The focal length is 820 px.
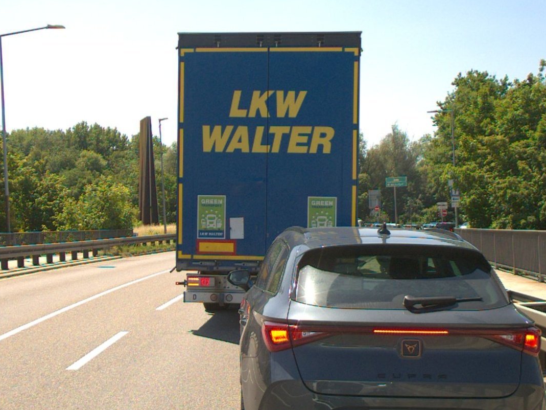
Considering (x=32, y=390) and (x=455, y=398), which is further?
(x=32, y=390)

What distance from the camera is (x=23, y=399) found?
269 inches

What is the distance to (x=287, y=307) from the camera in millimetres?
4465

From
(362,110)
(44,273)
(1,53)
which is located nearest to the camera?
(362,110)

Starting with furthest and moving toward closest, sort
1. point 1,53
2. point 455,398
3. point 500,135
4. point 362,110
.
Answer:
1. point 500,135
2. point 1,53
3. point 362,110
4. point 455,398

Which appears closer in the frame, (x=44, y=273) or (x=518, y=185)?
(x=44, y=273)

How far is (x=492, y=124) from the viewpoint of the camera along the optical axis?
52.9 metres

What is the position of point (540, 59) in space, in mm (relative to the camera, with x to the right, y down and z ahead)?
(21820, -11348, 68870)

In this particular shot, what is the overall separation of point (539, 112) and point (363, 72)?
140 feet

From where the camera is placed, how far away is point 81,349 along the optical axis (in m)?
9.56

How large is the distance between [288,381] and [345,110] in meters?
7.66

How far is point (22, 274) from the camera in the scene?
23103mm

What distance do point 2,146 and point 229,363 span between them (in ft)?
102

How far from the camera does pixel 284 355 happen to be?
165 inches

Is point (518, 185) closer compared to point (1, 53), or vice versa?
point (1, 53)

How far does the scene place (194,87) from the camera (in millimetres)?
11637

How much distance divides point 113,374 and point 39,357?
1.20m

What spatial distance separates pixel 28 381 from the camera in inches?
300

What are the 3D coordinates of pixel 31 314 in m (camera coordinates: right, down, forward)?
(-3.92, 1.70, 13.20)

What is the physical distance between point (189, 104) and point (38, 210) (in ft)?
116

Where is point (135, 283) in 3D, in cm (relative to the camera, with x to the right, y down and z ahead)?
(-337, 184, 1995)

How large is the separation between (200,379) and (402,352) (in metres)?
4.09

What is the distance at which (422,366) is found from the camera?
4230mm
